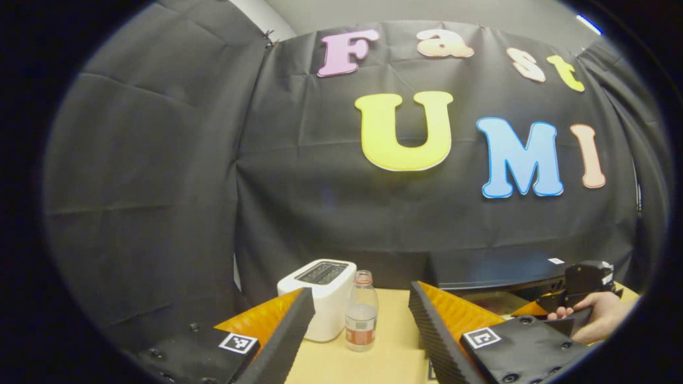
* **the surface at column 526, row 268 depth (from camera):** 29 cm.
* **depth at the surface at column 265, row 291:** 78 cm.
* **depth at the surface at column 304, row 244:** 76 cm.
